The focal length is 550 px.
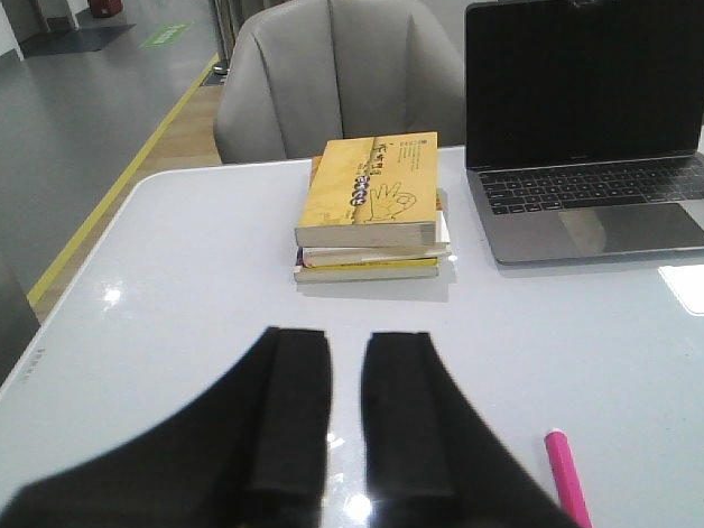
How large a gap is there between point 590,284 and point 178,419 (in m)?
0.532

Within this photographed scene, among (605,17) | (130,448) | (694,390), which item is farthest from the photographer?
(605,17)

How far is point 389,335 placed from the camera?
0.113 meters

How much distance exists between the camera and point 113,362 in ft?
1.706

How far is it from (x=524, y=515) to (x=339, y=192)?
1.821 feet

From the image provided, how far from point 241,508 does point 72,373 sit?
1.659 feet

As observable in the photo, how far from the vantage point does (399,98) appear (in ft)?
3.432

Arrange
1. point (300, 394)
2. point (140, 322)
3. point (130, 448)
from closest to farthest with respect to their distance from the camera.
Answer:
point (130, 448) < point (300, 394) < point (140, 322)

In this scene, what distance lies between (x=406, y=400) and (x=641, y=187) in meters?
0.672

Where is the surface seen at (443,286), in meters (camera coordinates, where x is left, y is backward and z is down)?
(-0.094, -0.565, 0.023)

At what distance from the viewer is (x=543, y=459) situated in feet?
1.321

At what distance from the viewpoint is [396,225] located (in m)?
0.547

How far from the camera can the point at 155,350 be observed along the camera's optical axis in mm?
529

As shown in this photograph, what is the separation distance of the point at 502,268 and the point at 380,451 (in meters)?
0.524

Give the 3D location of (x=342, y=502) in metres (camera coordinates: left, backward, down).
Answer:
(0.007, -0.391, 0.165)

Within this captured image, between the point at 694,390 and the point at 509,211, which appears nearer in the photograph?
the point at 694,390

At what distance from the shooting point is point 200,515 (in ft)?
0.207

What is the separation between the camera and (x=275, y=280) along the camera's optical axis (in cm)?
59.8

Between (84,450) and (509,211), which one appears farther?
(509,211)

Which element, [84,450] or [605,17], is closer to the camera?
[84,450]

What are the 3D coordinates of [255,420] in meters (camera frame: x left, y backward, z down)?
(0.015, -0.086, 0.024)

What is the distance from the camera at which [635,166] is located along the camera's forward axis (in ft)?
2.299
